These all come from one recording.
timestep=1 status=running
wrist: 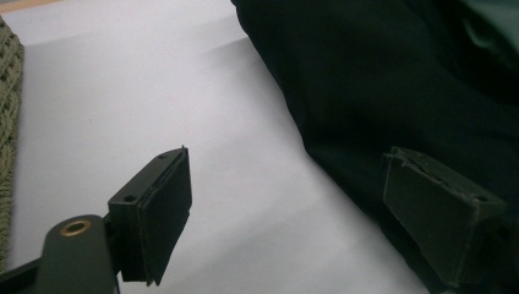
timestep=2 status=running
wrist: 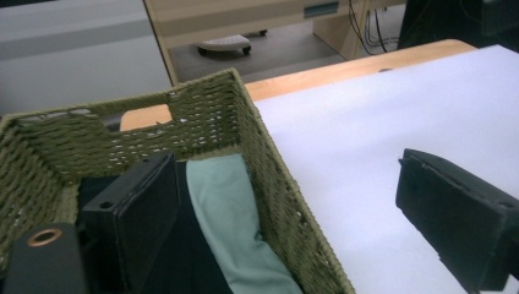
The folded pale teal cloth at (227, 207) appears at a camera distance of 0.26 m.
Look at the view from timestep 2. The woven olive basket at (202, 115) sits 0.36 m from the camera.
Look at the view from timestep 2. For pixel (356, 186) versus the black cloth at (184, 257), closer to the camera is the black cloth at (184, 257).
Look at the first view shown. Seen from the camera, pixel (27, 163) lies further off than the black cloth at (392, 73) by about 0.03 m.
